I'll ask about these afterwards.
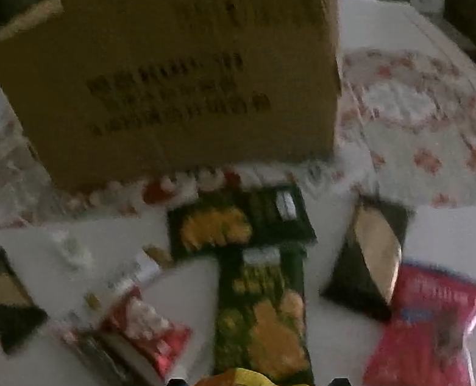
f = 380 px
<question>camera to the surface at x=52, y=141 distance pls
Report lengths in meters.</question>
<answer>0.26 metres</answer>
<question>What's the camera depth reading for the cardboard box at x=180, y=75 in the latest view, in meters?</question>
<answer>0.23 metres</answer>
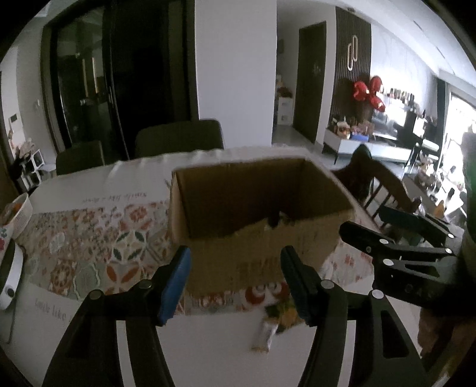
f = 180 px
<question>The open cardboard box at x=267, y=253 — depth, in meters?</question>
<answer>0.21 metres</answer>
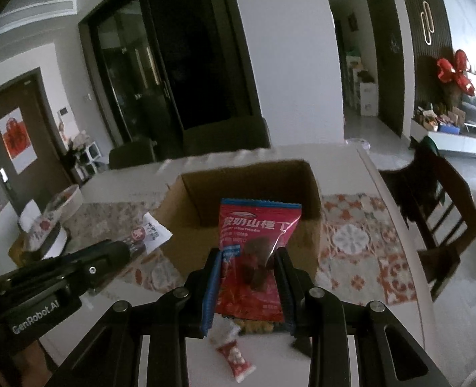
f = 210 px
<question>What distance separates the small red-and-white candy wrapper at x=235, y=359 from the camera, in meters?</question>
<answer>0.21 metres</answer>
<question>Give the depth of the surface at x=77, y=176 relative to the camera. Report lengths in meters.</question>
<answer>1.86 metres</answer>
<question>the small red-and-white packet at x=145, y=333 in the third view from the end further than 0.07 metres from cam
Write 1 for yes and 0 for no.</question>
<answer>1</answer>
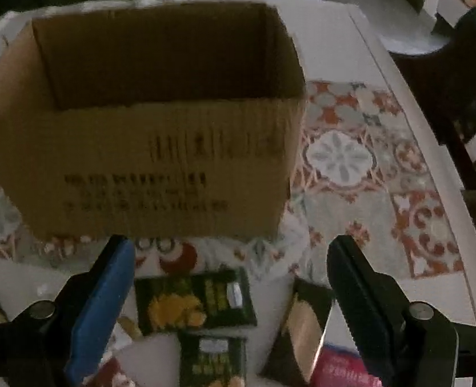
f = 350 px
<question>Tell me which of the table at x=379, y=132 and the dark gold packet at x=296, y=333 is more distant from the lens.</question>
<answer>the table</answer>
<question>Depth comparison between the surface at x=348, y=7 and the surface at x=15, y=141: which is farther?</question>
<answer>the surface at x=348, y=7</answer>
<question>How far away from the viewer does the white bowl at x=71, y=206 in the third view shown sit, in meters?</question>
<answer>0.71 metres</answer>
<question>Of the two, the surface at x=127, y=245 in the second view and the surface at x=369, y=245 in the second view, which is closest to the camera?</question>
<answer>the surface at x=369, y=245 in the second view</answer>
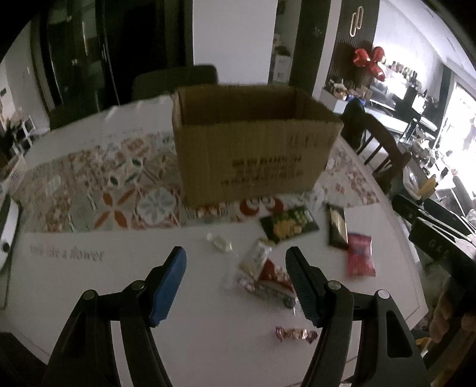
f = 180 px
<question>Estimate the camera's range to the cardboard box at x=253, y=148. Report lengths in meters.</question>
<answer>0.22 metres</answer>
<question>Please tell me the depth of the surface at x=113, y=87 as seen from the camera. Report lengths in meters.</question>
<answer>1.08 metres</answer>
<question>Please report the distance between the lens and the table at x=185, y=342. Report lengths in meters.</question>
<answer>0.17 metres</answer>
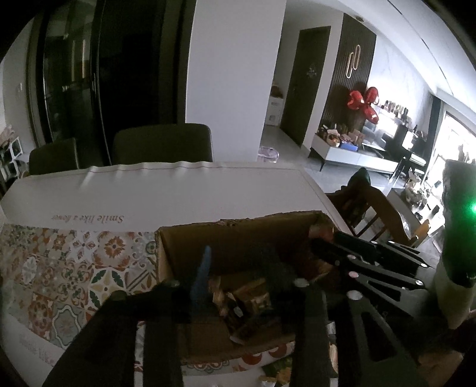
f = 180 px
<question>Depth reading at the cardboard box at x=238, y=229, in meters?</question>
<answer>0.22 metres</answer>
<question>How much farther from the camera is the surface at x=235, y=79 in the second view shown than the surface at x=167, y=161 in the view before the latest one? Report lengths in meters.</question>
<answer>0.75 metres</answer>
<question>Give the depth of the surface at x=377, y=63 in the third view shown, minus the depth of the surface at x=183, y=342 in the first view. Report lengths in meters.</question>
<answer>2.03 metres</answer>
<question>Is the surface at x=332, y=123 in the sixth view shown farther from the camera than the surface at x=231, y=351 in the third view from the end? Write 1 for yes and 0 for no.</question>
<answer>1</answer>
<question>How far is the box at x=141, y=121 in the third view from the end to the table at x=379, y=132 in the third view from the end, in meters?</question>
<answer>0.30 metres</answer>
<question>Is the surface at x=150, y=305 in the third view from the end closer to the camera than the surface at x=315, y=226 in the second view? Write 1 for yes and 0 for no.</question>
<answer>0</answer>
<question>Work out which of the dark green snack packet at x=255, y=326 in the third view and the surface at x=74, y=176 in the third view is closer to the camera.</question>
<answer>the dark green snack packet at x=255, y=326 in the third view</answer>
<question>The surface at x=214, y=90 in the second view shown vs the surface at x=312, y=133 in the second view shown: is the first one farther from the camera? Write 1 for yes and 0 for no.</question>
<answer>0</answer>
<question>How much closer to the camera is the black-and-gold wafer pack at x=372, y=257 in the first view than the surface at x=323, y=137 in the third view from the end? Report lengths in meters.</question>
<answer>0.19 metres</answer>
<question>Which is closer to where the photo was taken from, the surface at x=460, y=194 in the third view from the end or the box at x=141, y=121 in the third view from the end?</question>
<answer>the box at x=141, y=121 in the third view from the end</answer>
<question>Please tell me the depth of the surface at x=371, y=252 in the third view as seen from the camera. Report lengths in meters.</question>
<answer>0.30 metres</answer>
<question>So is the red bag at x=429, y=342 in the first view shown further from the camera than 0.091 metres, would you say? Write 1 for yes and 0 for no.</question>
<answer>1</answer>
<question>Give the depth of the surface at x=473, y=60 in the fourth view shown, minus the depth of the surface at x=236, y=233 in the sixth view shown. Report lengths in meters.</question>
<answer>0.27 metres</answer>
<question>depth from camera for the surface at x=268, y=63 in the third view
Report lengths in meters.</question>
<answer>1.16 metres</answer>
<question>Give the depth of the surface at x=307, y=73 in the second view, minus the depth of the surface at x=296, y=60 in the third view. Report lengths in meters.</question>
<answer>1.27 metres</answer>
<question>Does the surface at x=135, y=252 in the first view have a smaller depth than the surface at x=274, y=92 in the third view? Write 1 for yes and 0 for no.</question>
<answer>1</answer>
